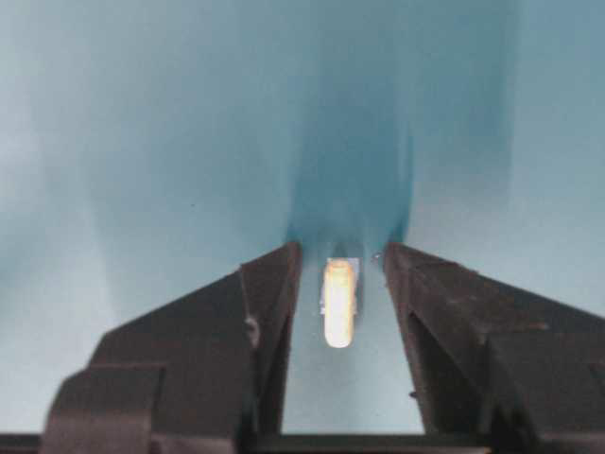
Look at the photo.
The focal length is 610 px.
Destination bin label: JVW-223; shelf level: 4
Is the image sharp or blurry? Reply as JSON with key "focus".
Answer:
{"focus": "blurry"}
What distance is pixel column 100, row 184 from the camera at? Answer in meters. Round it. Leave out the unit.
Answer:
0.15
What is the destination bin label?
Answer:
JVW-223
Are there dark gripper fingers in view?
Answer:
Yes, two dark gripper fingers are in view.
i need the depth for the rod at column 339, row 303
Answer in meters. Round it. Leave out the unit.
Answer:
0.16
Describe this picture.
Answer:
Two dark gripper fingers reach in from the bottom over a pale blue-grey surface, with a small orange and cream cylindrical object between their tips.
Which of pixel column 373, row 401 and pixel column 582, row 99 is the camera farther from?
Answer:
pixel column 373, row 401
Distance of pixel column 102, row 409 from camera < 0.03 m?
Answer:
No
